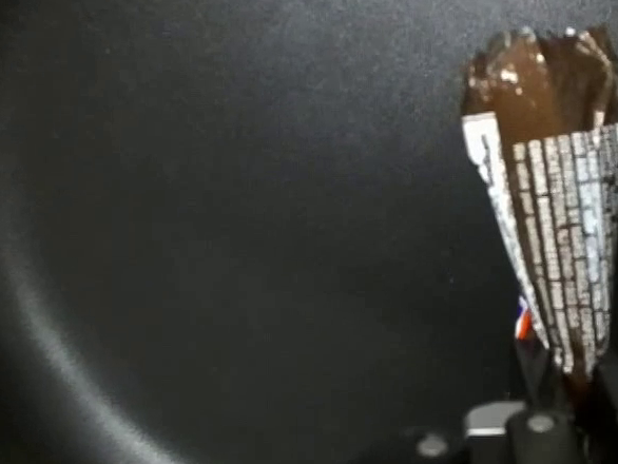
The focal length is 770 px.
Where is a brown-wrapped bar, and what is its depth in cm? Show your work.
Pixel: (563, 205)
Edges: (543, 36), (543, 345)
Span in pixels = 345 − 36 = 309 px
Real span ≈ 5.7 cm
Distance = focal length × real span / span in pixels = 770 × 5.7 / 309 = 14.2 cm
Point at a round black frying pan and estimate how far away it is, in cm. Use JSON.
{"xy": [247, 212], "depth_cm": 23.9}
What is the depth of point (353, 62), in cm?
21.8
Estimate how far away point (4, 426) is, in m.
0.25
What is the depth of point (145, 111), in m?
0.23
